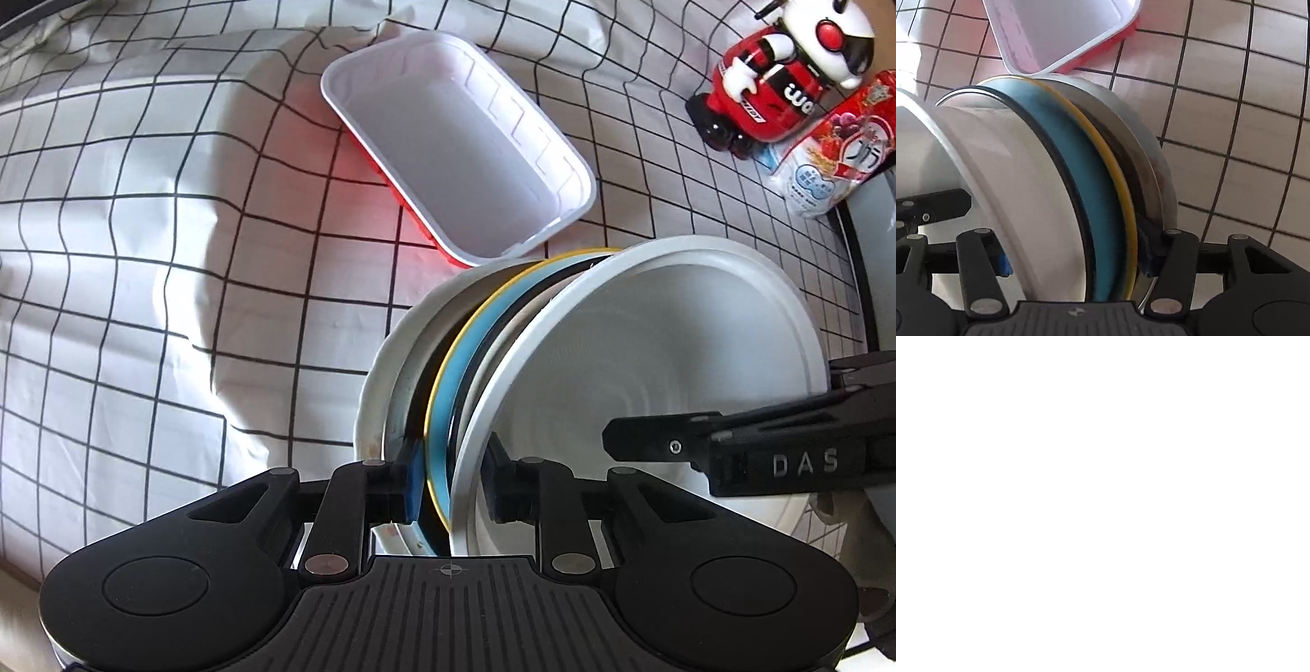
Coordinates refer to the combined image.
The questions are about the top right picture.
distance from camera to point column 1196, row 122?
20.5cm
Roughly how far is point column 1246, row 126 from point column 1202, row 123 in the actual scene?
3.2cm
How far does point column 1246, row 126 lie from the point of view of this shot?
19.2cm
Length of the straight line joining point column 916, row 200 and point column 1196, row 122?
18.5cm
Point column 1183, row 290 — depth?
6.4cm
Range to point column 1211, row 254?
8.6cm
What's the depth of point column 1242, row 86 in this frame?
19.3cm
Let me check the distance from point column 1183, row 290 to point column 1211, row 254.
2.6cm
